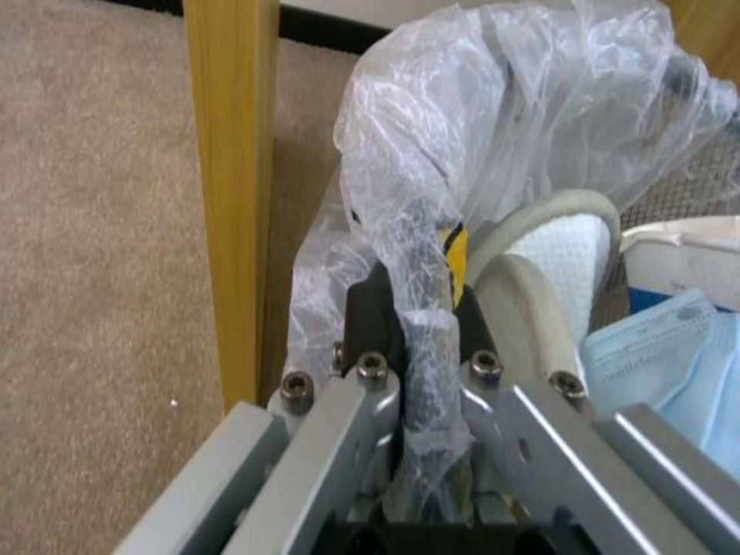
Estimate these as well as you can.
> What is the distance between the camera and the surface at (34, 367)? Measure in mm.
approximately 331 millimetres
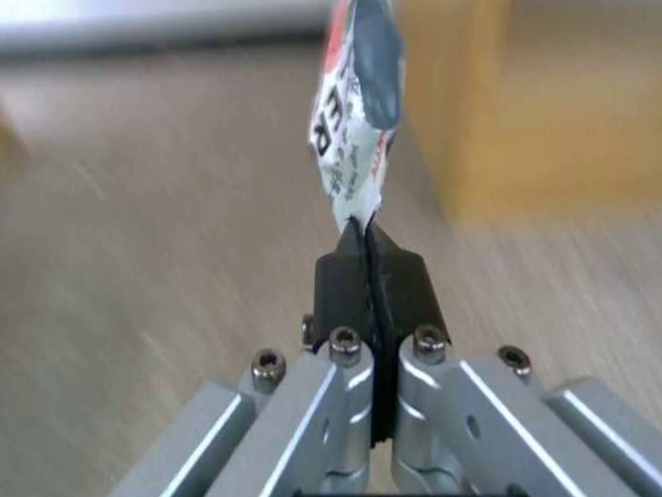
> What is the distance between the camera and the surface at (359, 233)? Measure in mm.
approximately 140 millimetres
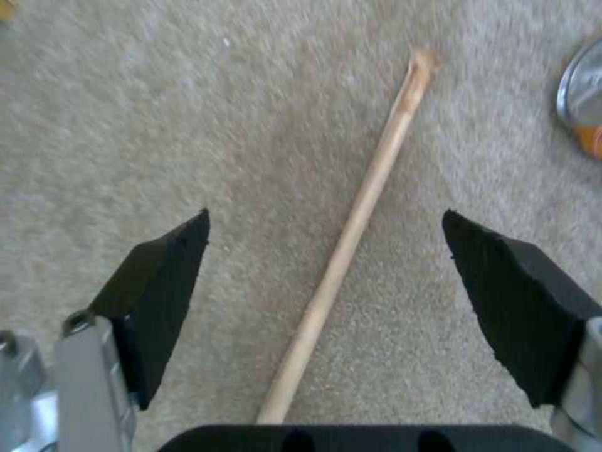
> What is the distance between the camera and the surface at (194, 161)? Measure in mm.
approximately 265 millimetres
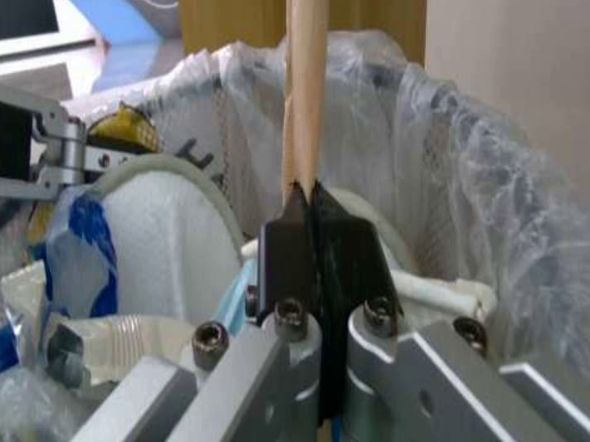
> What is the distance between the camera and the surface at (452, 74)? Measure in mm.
approximately 807 millimetres
